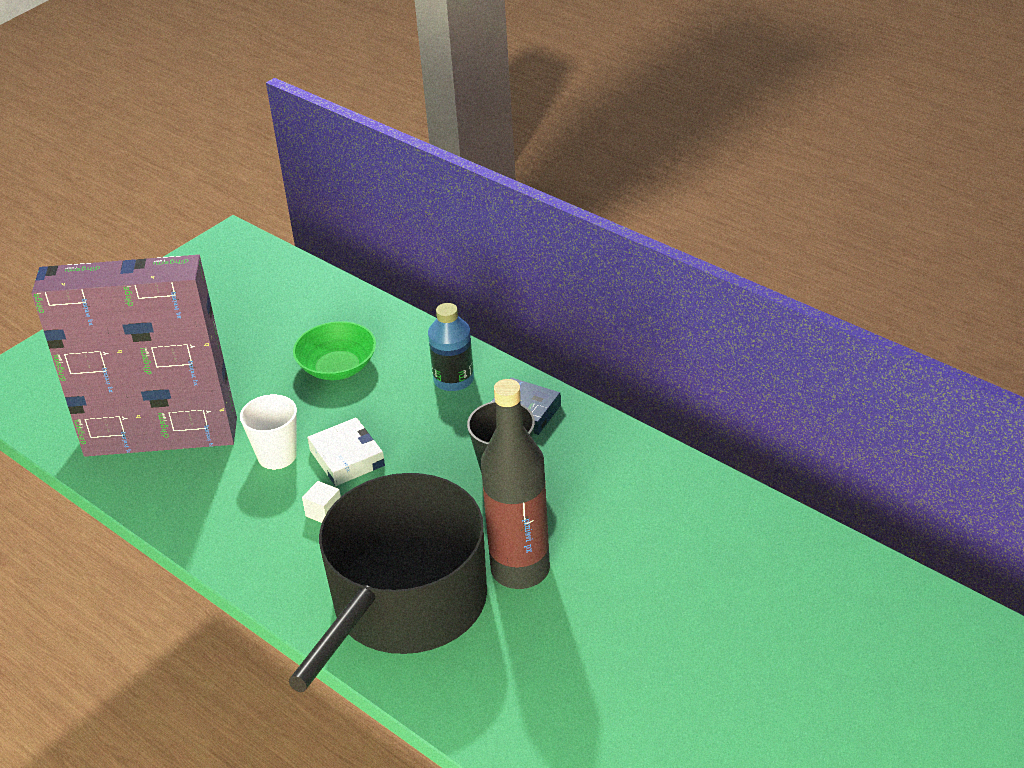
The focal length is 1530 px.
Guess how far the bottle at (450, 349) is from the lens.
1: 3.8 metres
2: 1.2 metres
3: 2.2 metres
3
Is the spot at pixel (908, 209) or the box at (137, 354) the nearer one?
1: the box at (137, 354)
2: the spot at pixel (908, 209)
1
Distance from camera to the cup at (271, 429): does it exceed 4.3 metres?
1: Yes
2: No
2
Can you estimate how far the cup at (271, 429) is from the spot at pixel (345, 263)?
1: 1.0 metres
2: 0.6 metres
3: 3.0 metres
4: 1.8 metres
2
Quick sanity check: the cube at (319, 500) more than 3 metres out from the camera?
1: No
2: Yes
1
